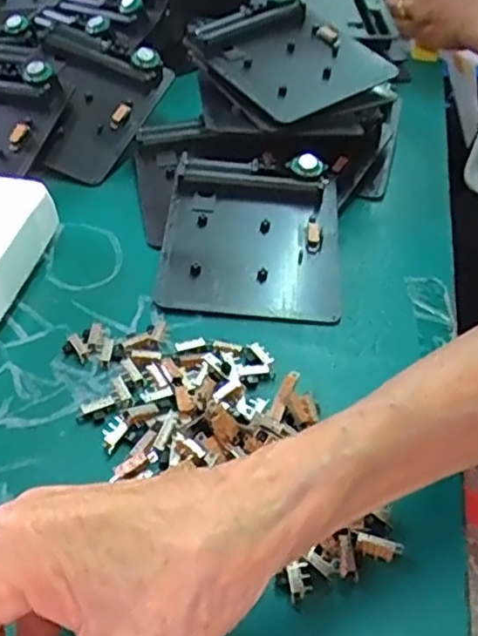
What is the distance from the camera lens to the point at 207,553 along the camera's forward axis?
19.2cm

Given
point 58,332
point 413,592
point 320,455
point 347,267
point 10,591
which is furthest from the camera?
point 347,267

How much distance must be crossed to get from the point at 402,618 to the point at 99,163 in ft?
1.218

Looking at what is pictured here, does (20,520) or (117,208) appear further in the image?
(117,208)

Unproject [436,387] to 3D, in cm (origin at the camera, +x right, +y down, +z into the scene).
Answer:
(7.3, 2.5, 25.1)

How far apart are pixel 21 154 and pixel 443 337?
316 millimetres

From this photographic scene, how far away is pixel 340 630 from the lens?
270 millimetres

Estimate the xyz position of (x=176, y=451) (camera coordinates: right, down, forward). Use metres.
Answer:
(-0.029, 0.062, 0.319)

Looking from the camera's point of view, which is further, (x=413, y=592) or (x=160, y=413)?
(x=160, y=413)

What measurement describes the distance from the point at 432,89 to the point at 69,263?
42.2 centimetres

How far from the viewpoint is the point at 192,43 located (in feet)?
1.729

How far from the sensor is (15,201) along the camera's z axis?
406 millimetres

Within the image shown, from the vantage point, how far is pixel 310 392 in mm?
353

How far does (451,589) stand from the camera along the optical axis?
286 millimetres

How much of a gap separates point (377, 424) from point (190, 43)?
15.58 inches

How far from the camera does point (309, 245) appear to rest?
0.435 m

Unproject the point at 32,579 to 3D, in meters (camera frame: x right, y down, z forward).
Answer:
(-0.057, 0.072, 0.192)

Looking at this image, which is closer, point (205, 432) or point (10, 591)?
point (10, 591)

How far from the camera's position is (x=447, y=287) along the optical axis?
17.08 inches

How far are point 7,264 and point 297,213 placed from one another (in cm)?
18.9

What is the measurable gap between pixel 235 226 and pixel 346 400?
149 millimetres

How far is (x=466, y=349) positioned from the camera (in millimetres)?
264

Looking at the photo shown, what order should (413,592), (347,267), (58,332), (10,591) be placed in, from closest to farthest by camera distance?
(10,591) < (413,592) < (58,332) < (347,267)
